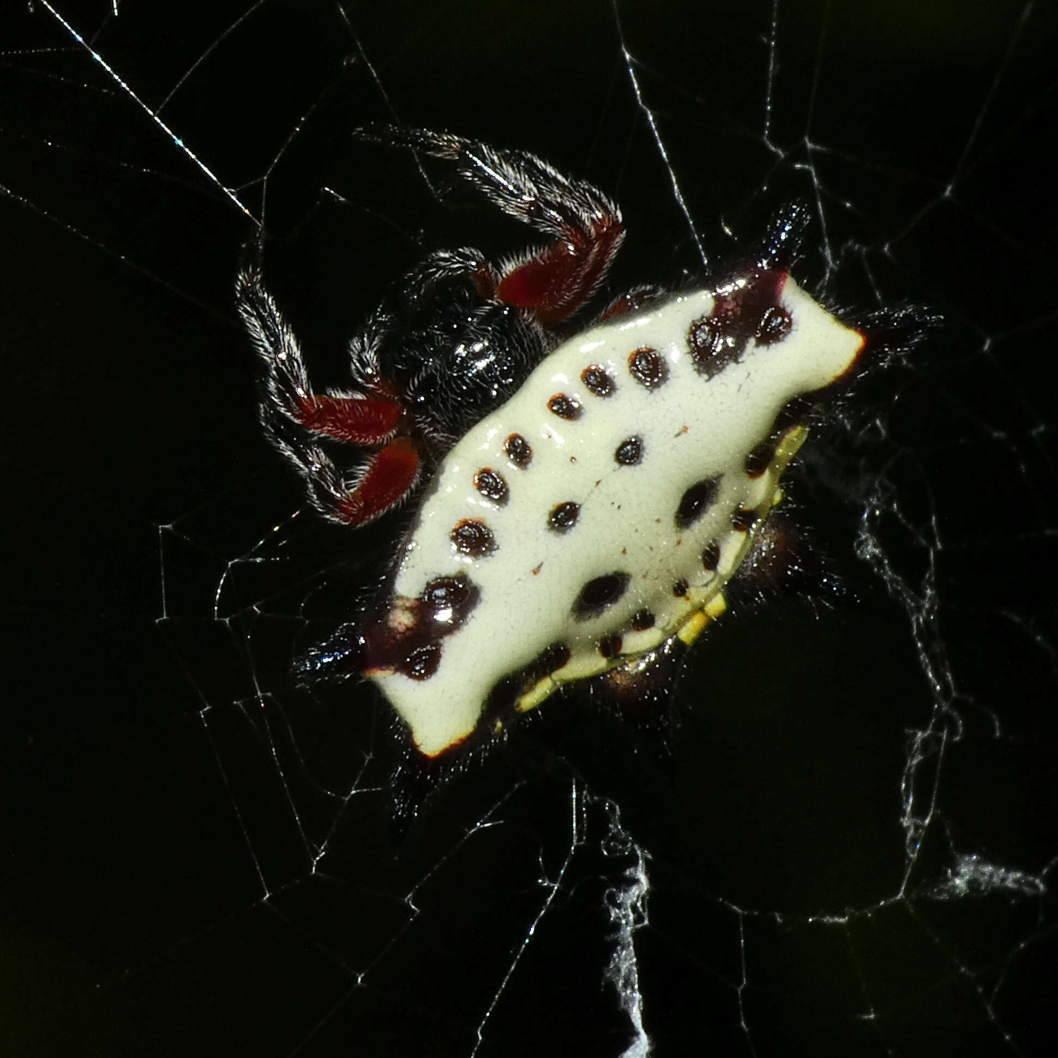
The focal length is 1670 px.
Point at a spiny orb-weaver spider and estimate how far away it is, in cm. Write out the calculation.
Position in the image: (550, 451)
Endpoints: (301, 673), (804, 223)
Apparent size = sqrt((804 - 301)^2 + (673 - 223)^2) = 675 px
True size ≈ 1.0 cm
Depth = focal length * true size / apparent size = 1670 * 1.0 / 675 = 2.5 cm
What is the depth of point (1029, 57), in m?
0.033
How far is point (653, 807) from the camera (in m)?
0.033
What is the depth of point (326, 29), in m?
0.027
